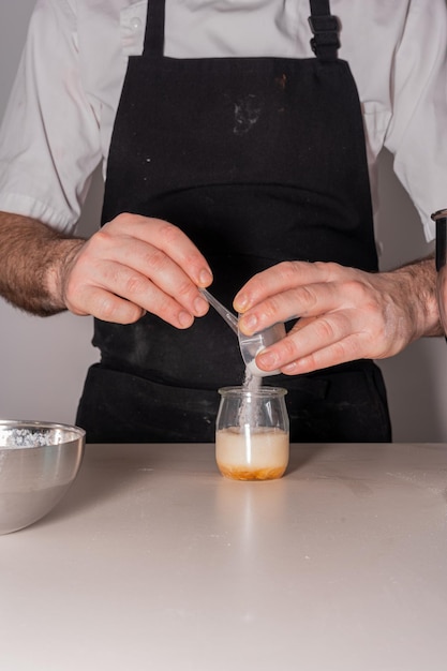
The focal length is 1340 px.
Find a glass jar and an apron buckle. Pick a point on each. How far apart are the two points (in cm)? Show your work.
Glass jar: pixel (252, 433), depth ≈ 120.3 cm
Apron buckle: pixel (325, 34), depth ≈ 155.2 cm
Difference in the image plane ≈ 44.4 cm
Depth difference = 155.2 − 120.3 = 34.9 cm
Total distance = √(difference in the image plane² + depth difference²) = √(44.4² + 34.9²) = 56.5 cm
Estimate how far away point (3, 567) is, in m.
0.972
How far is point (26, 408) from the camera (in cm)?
203.0
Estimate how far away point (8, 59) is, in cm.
201.1
